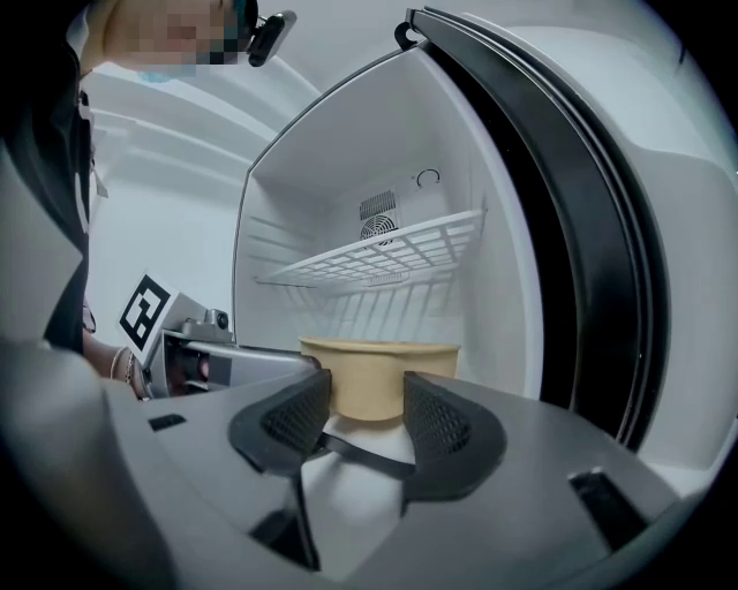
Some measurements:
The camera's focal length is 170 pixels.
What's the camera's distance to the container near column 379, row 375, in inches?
4.2 in
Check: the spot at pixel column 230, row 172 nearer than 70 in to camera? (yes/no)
yes
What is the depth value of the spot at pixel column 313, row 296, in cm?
40.7 cm
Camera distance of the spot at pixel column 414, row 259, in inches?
9.2 in
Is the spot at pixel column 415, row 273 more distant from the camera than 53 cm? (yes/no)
no
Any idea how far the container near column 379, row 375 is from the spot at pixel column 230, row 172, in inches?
48.0 in
